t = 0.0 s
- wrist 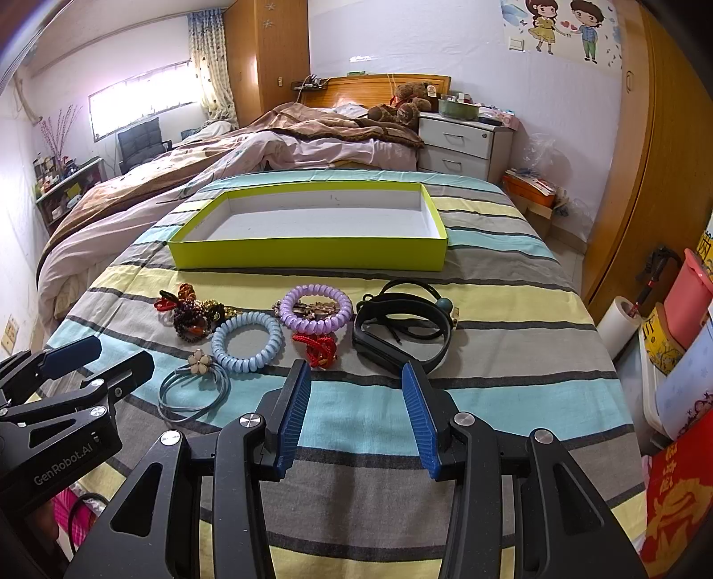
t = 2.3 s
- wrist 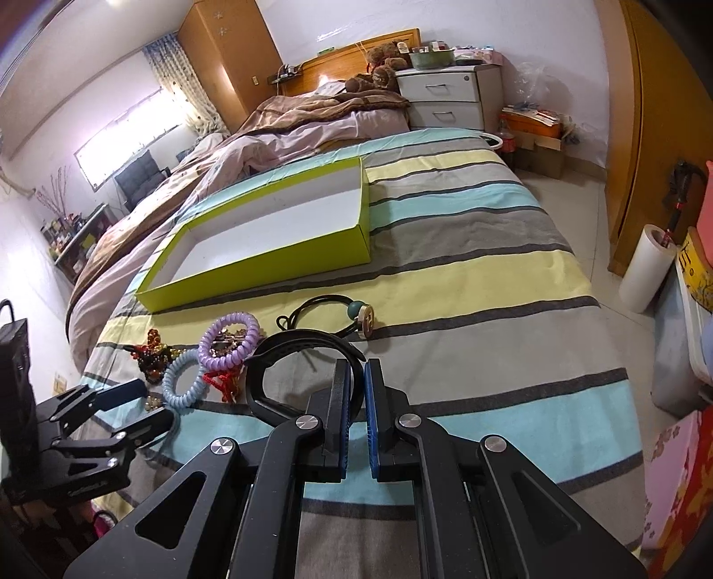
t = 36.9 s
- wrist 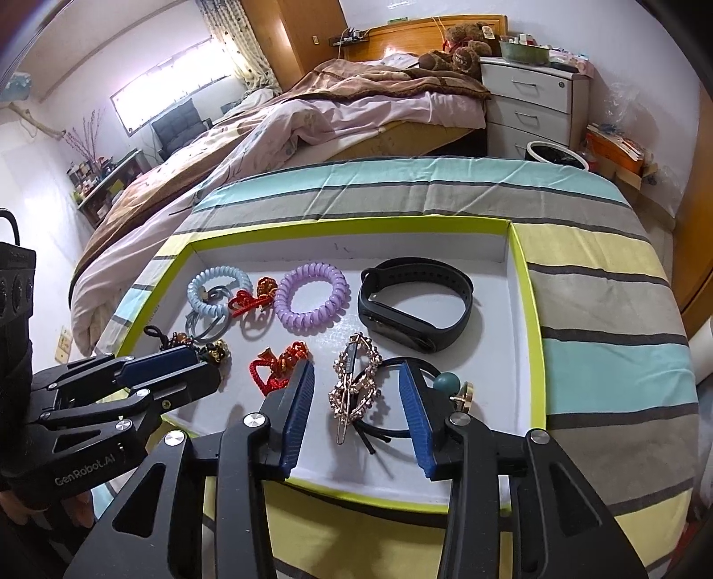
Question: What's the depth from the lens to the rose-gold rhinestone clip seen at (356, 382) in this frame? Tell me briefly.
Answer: 13.4 cm or so.

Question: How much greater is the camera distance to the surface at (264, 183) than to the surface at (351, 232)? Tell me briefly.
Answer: My estimate is 15.0 cm.

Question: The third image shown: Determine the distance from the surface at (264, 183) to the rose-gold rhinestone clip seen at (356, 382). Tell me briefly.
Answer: Approximately 30.8 cm.

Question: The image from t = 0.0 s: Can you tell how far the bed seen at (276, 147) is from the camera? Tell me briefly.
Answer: Close to 82.0 cm.

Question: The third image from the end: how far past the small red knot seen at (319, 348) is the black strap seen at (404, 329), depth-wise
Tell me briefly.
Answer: Close to 3.2 cm.

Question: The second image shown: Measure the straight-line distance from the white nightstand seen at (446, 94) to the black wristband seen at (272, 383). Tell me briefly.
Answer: That's roughly 128.1 cm.

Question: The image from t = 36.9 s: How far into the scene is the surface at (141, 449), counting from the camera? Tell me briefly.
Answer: The depth is 7.4 cm.

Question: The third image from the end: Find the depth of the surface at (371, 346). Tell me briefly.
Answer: It's about 16.5 cm away.

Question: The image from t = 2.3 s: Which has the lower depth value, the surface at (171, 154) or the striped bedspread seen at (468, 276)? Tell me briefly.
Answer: Going with the striped bedspread seen at (468, 276).

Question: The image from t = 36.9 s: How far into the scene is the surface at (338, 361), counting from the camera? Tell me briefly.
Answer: It's about 14.9 cm away.

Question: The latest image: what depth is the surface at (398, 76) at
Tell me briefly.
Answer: I'd say 90.1 cm.

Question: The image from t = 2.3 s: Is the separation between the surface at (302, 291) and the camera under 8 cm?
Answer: No

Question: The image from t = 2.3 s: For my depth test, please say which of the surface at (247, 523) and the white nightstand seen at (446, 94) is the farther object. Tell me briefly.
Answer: The white nightstand seen at (446, 94) is deeper.

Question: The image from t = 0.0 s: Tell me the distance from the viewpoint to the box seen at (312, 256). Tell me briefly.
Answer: It's 23.8 cm away.

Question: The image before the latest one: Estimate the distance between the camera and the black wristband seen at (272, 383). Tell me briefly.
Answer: Its depth is about 16.2 cm.

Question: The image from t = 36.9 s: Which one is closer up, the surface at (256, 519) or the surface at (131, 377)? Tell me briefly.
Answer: The surface at (256, 519) is nearer.

